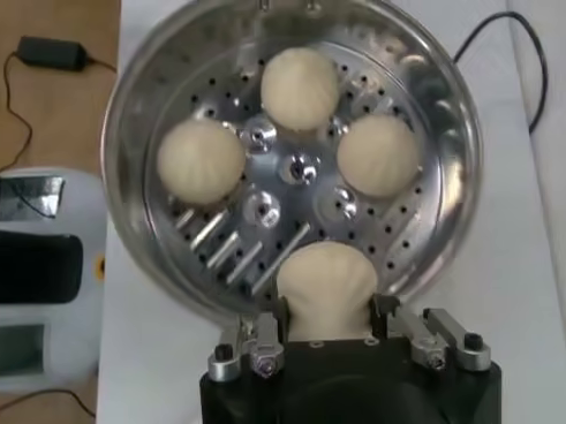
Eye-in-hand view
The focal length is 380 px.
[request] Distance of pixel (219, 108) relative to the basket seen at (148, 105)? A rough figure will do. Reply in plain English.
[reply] Approximately 0.07 metres.
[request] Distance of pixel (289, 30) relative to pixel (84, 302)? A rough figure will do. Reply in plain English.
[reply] Approximately 0.89 metres.
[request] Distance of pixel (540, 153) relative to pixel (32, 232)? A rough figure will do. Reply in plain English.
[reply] Approximately 1.15 metres.
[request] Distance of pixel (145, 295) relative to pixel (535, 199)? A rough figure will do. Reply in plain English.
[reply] Approximately 0.55 metres.
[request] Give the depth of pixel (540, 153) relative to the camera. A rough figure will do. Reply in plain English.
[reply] Its depth is about 0.50 metres.
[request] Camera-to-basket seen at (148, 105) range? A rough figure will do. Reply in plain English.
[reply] About 0.35 metres from the camera.
